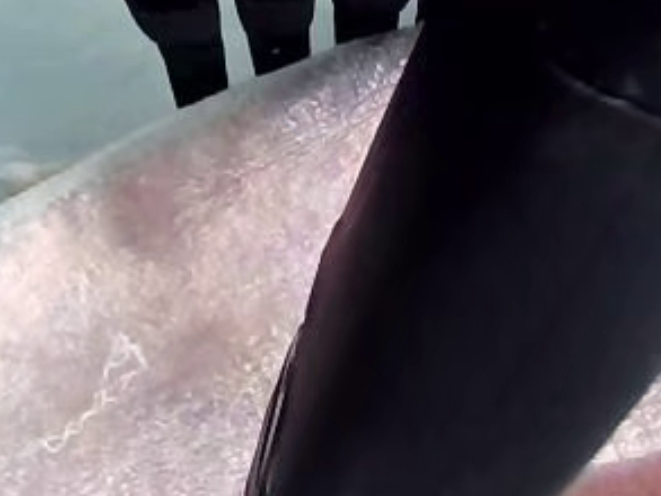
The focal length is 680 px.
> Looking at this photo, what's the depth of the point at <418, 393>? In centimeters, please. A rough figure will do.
6 centimeters
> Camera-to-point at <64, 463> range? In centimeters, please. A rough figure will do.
19 centimeters
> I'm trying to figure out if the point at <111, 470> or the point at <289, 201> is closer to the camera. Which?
the point at <289, 201>
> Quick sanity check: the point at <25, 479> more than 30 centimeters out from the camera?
no
